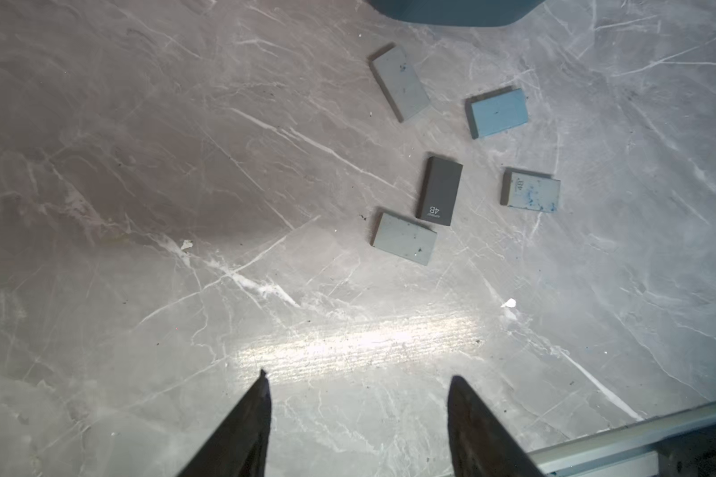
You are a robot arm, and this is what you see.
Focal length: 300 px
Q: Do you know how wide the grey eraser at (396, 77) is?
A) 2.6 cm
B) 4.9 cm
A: A)
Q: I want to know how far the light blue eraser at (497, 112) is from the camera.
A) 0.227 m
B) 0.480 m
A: A)
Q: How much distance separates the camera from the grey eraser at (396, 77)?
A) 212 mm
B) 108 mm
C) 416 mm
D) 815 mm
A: A)
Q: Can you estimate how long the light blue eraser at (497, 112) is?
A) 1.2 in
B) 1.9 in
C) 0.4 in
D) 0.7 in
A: B)
